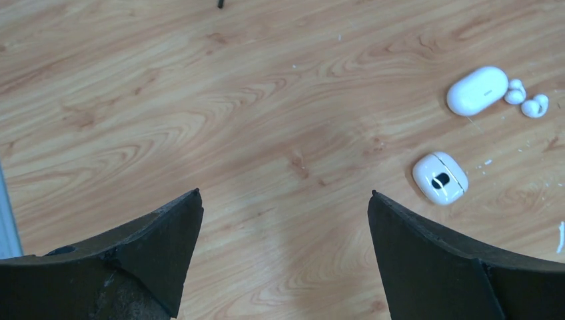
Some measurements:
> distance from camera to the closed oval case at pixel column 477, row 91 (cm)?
30.4 cm
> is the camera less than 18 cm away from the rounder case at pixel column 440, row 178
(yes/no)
no
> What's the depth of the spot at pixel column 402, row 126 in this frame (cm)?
32.6 cm
